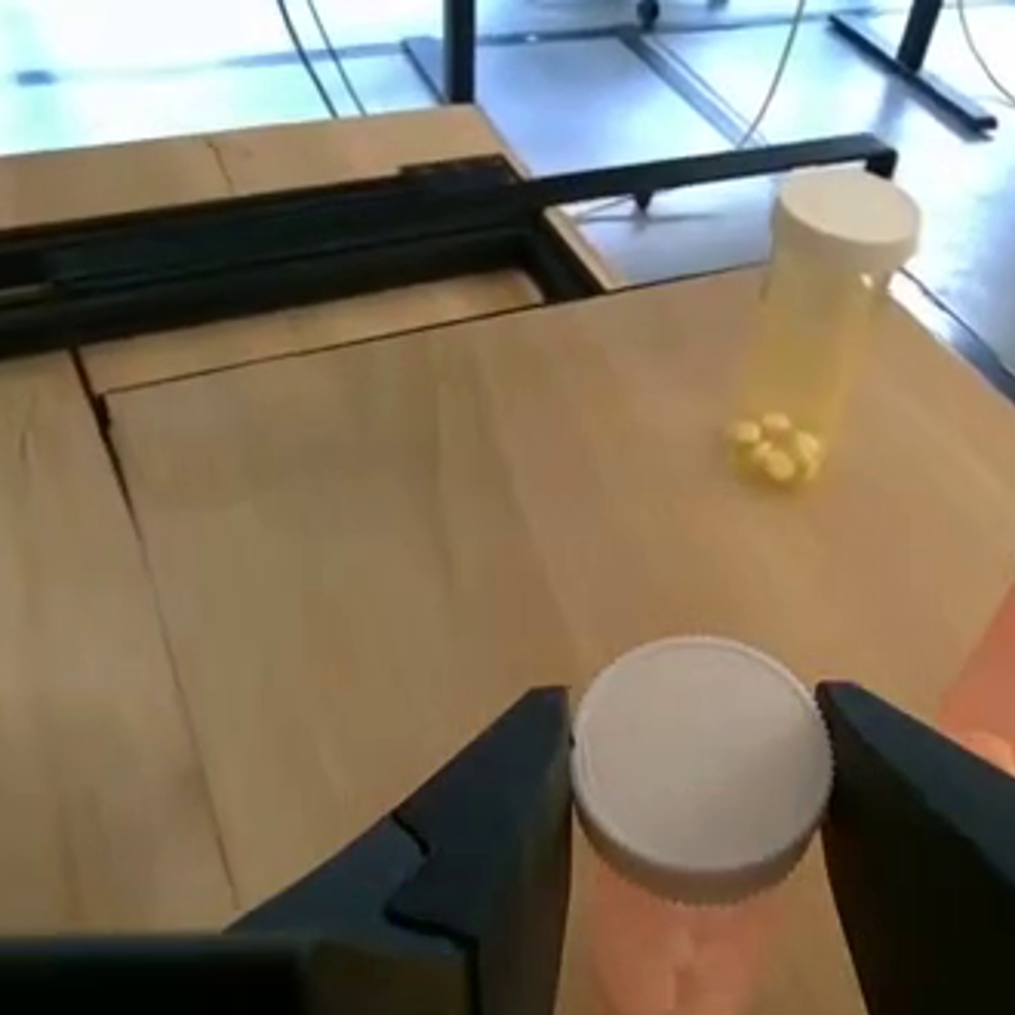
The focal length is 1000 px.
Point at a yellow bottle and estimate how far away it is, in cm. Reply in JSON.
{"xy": [828, 284], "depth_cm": 17.9}
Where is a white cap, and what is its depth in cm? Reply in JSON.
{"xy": [690, 767], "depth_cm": 9.3}
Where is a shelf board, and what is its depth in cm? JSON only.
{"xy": [346, 527], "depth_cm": 19.4}
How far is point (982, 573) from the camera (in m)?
0.207
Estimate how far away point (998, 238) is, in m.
2.349
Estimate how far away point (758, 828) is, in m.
0.090
